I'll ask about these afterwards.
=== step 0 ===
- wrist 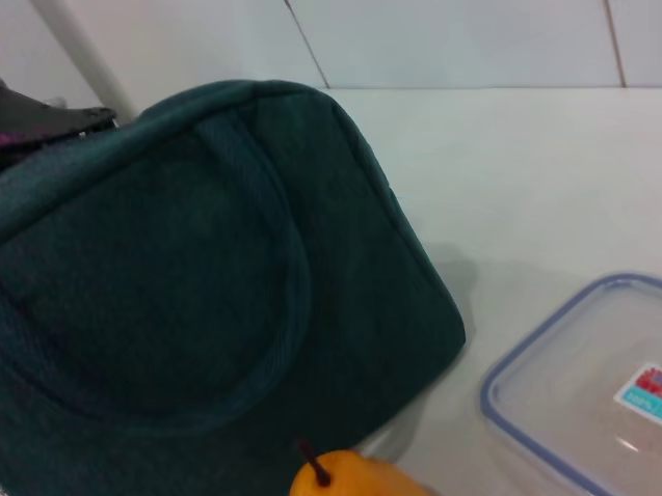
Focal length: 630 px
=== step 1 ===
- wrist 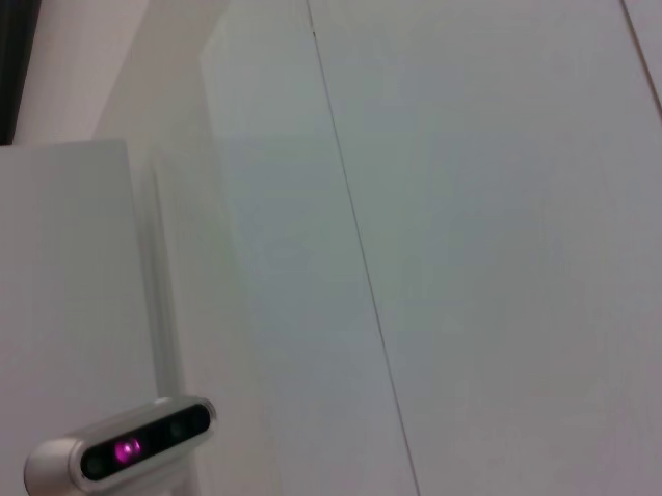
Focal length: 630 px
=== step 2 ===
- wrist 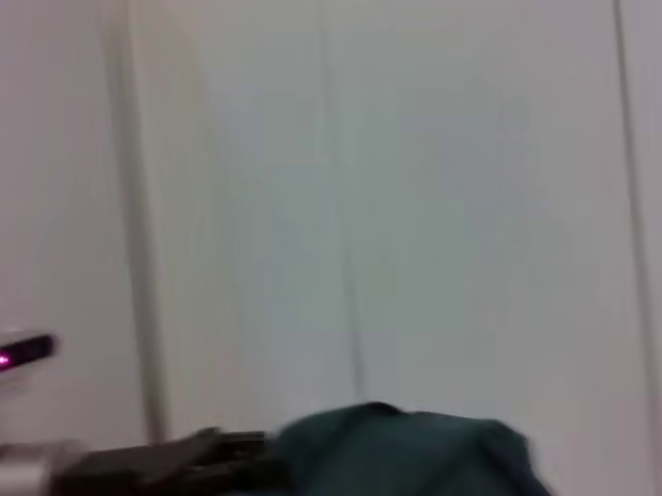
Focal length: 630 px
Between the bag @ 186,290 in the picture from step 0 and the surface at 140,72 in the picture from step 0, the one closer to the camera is the bag @ 186,290 in the picture from step 0.
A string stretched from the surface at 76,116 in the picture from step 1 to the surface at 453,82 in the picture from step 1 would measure 133.5 centimetres.
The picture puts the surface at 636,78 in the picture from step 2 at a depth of 43.6 centimetres.
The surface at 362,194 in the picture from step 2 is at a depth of 68.0 centimetres.
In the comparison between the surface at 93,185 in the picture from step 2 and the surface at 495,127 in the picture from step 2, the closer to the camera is the surface at 495,127 in the picture from step 2.
